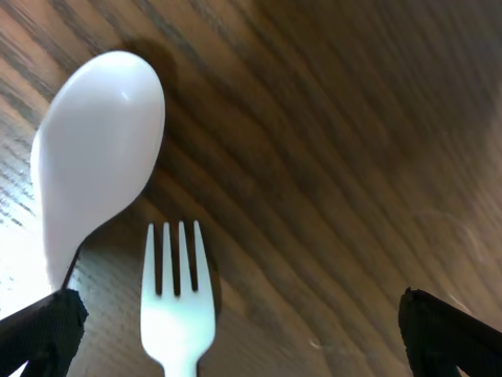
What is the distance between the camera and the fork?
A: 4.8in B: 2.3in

A

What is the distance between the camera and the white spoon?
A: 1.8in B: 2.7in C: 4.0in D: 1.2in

C

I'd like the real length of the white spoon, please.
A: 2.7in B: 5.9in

A

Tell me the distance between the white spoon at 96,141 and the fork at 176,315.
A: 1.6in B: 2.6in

B

